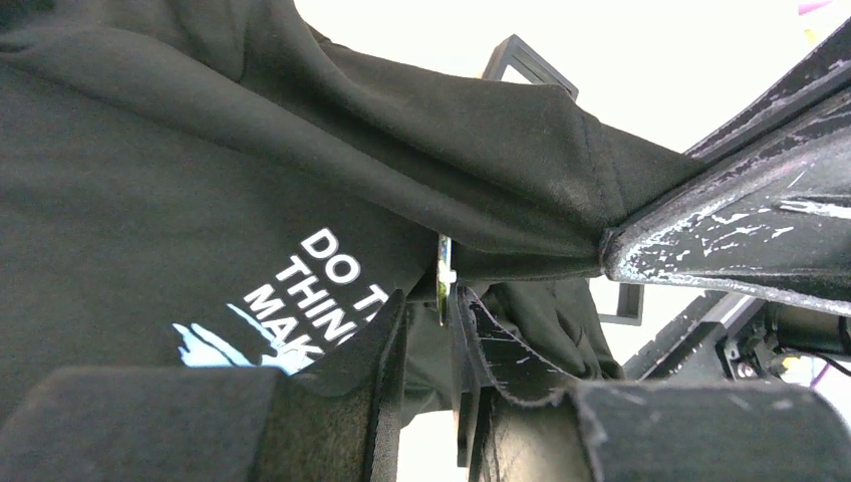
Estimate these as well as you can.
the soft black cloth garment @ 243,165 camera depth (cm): 20
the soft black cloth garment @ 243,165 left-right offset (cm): left: 9
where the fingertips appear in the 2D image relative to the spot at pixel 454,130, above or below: below
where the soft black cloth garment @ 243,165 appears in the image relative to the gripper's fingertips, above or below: above
